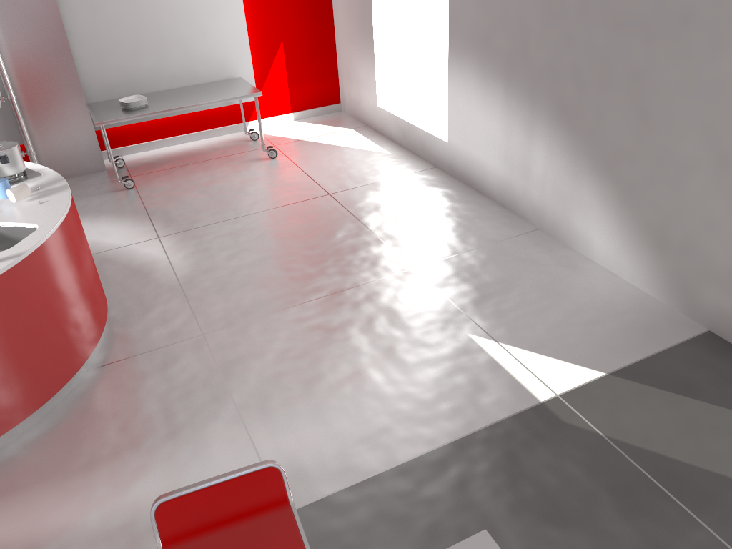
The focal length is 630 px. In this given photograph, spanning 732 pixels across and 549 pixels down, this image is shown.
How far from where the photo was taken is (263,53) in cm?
701

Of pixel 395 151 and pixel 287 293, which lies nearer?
pixel 287 293

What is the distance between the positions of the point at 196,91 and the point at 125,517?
4.57 meters

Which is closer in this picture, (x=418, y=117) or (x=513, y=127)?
(x=513, y=127)

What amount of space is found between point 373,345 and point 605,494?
4.92 feet

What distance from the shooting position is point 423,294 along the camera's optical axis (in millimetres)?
4161

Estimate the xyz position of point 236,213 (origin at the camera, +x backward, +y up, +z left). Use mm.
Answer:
(-5404, 521, 1100)

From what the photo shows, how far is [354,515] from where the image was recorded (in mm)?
2731

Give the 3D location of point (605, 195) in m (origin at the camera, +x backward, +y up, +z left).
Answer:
(-4.11, 0.51, -1.55)

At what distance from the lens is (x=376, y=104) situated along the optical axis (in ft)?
22.3

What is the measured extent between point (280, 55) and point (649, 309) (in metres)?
4.98

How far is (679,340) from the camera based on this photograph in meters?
3.60

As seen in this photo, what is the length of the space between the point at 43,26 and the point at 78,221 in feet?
9.73

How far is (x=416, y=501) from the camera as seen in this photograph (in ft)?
9.10

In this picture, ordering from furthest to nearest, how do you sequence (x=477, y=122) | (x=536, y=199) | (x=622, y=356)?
(x=477, y=122) > (x=536, y=199) > (x=622, y=356)

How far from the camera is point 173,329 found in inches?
157

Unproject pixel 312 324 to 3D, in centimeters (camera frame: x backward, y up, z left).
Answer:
(-395, -31, 34)

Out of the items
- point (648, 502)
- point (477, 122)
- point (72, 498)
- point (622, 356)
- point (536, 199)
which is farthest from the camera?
point (477, 122)

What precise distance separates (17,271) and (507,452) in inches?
98.5

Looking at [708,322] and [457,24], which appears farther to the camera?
[457,24]

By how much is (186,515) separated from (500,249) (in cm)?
327

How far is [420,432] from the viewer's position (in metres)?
3.12

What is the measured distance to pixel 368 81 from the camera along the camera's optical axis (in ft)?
22.4
